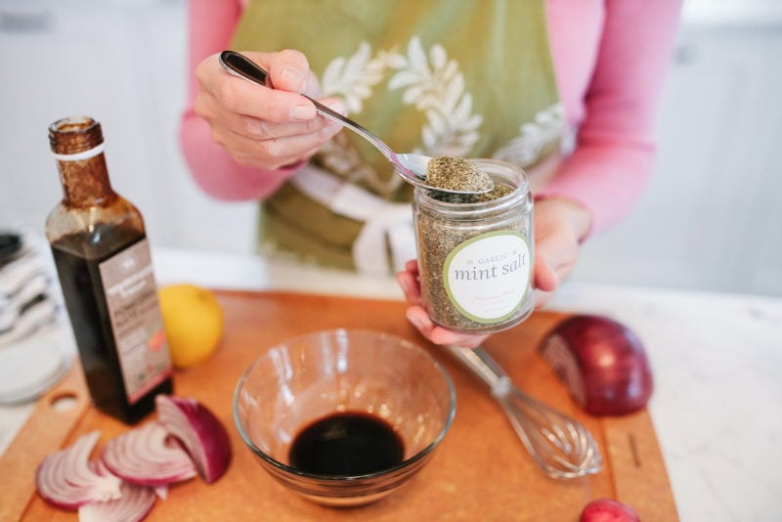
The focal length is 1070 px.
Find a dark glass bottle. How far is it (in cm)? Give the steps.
Position in the image: (105, 278)
Opposite edges: (69, 119), (137, 418)
Size in pixels = √((137 - 69)² + (418 - 119)²) = 307 px
Real size ≈ 19.5 cm
Distance from the camera = focal length · real size / size in pixels = 1070 · 19.5 / 307 = 68.0 cm
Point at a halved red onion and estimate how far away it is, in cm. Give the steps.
Position in the image: (600, 364)
Opposite edges: (556, 326), (645, 404)
Size in pixels = √((645 - 556)² + (404 - 326)²) = 118 px
Real size ≈ 8.1 cm
Distance from the camera = focal length · real size / size in pixels = 1070 · 8.1 / 118 = 73.4 cm
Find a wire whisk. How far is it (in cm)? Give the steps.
Position in the image: (538, 422)
Opposite edges: (450, 346), (592, 473)
Size in pixels = √((592 - 450)² + (473 - 346)²) = 191 px
Real size ≈ 12.7 cm
Distance from the camera = focal length · real size / size in pixels = 1070 · 12.7 / 191 = 71.1 cm
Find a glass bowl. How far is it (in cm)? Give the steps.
Position in the image: (349, 413)
Opposite edges: (234, 419), (455, 408)
Size in pixels = √((455 - 234)² + (419 - 408)²) = 221 px
Real size ≈ 14.4 cm
Distance from the camera = focal length · real size / size in pixels = 1070 · 14.4 / 221 = 69.7 cm
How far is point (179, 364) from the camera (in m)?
0.770
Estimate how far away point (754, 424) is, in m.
0.734
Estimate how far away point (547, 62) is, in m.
0.806
